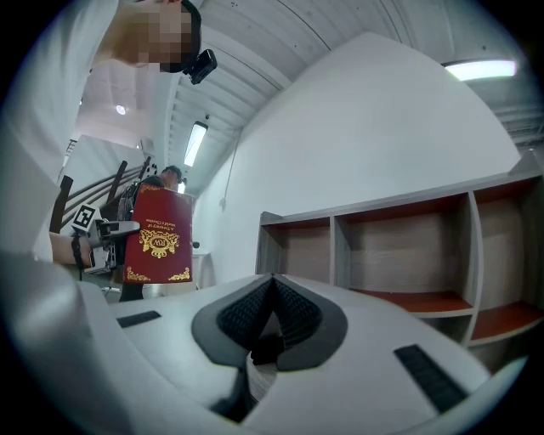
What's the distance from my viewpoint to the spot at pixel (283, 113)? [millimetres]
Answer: It's roughly 944 millimetres from the lens.
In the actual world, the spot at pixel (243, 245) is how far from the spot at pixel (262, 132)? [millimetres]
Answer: The distance is about 1120 millimetres.
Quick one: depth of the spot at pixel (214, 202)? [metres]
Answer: Depth: 1.960 metres.
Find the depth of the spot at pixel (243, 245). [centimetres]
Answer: Its depth is about 93.5 centimetres.
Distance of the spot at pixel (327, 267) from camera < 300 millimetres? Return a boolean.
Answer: False
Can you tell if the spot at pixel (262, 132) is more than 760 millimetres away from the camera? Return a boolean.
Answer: True
